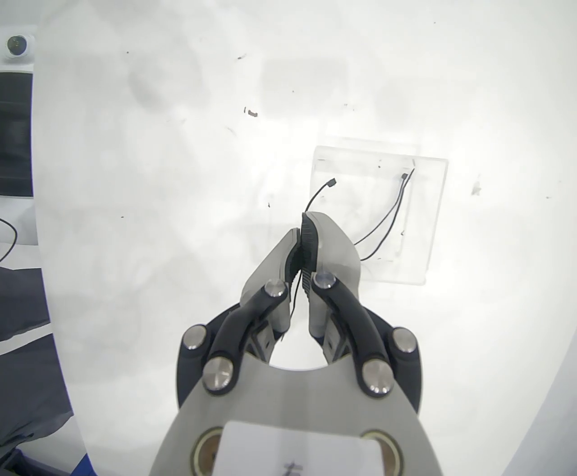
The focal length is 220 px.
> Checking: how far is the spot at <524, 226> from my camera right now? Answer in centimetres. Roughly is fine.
18 centimetres.
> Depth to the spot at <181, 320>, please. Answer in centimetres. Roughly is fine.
20 centimetres.
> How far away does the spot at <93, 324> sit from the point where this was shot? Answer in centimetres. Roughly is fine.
20 centimetres.
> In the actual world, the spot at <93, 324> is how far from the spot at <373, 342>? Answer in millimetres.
275 millimetres.
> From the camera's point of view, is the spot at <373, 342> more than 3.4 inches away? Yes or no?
No.
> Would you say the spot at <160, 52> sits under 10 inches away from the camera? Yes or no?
Yes.
